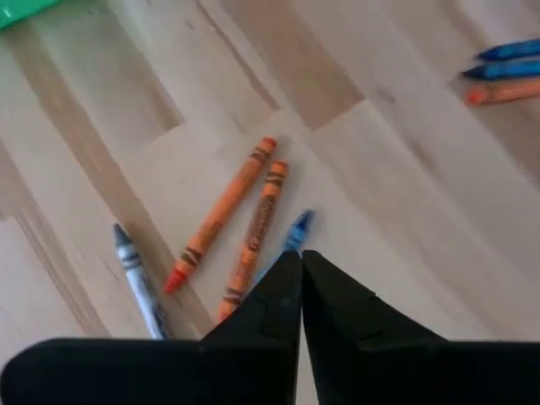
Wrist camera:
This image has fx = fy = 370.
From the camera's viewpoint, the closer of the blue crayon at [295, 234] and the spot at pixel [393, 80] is the blue crayon at [295, 234].
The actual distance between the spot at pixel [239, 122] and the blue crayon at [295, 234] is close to 69 millimetres.
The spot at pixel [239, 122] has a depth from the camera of 199 millimetres.
